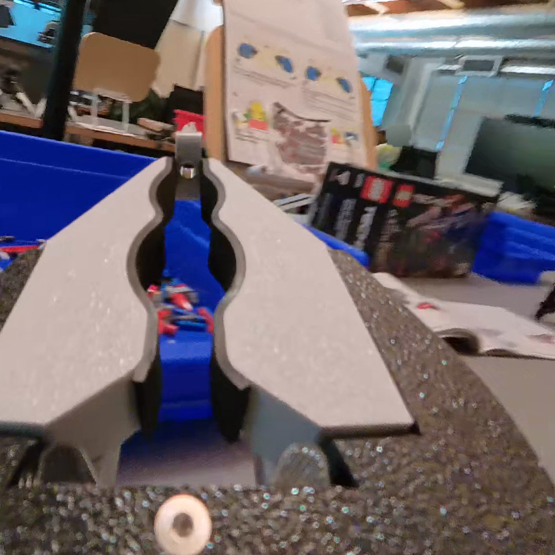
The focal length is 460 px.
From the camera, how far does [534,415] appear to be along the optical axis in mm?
406

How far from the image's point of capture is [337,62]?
77.1cm

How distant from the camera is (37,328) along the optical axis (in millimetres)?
74

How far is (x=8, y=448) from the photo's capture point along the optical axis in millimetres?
59

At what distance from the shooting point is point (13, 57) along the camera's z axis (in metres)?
2.033

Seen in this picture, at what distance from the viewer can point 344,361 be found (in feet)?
0.261

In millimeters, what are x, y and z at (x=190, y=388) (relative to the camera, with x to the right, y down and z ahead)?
(-44, 52, 226)

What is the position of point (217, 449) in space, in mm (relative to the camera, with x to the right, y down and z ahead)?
(-34, 84, 242)

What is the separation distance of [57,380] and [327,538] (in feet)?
0.136

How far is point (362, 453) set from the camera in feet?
0.225

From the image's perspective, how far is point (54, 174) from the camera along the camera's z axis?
395 mm

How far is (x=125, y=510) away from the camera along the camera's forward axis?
0.174ft

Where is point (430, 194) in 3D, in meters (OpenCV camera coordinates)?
(0.198, -0.120, 0.671)
